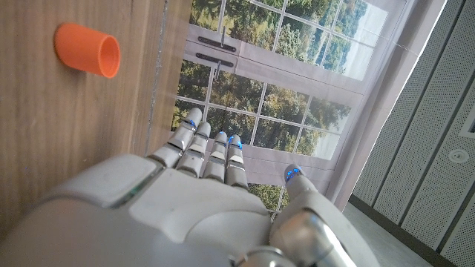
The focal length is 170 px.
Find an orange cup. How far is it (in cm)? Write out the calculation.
Location: (87, 50)
Endpoints: (81, 70), (92, 30)
Apparent span = sqrt((92 - 81)**2 + (70 - 30)**2) = 41 px
Actual span ~ 2.7 cm
Depth = focal length * actual span / apparent span = 170 * 2.7 / 41 = 11.2 cm
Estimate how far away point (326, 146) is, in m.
0.746
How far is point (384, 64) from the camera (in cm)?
67.7
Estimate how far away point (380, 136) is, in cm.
132.2
